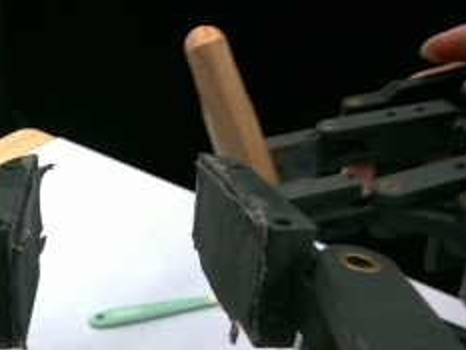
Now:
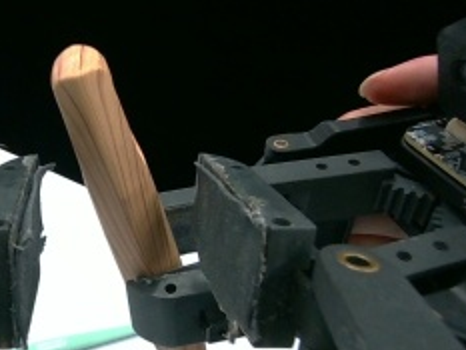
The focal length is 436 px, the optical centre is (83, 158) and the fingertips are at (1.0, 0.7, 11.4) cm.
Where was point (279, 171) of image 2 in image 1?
[354, 120]
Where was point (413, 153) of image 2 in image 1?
out of view
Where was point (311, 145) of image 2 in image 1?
[381, 100]
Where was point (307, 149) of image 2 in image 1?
[378, 103]
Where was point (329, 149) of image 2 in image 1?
[397, 101]
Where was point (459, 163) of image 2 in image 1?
out of view
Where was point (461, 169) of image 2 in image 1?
out of view
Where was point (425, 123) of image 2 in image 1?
out of view
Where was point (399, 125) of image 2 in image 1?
[460, 78]
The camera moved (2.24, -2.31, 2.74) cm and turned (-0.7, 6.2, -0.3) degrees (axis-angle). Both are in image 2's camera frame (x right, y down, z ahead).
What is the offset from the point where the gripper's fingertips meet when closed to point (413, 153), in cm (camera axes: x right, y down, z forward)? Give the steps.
In image 1: out of view, so can't triangulate
Depth by eye ≈ 13.5 cm
Right of the camera = (x - centre x) · depth / focal length = (413 - 83) · 13.5 / 436 = 10.2 cm
Down from the camera = (y - centre y) · depth / focal length = (153 - 158) · 13.5 / 436 = -0.2 cm
From the fingertips = (right, down, depth) - fingertips = (10.2, -0.2, 13.5) - (1.0, 0.7, 11.4) = (9.2, -0.9, 2.1) cm
Is that point where the fingertips would close? no
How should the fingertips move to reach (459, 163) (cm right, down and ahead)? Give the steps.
In image 1: out of view, so can't triangulate
Depth by eye ≈ 12.4 cm
Right of the camera = (x - centre x) · depth / focal length = (459 - 83) · 12.4 / 436 = 10.7 cm
Down from the camera = (y - centre y) · depth / focal length = (163 - 158) · 12.4 / 436 = 0.1 cm
From the fingertips = (right, down, depth) - fingertips = (10.7, 0.1, 12.4) - (1.0, 0.7, 11.4) = (9.7, -0.6, 1.0) cm
Is that point where the fingertips would close? no
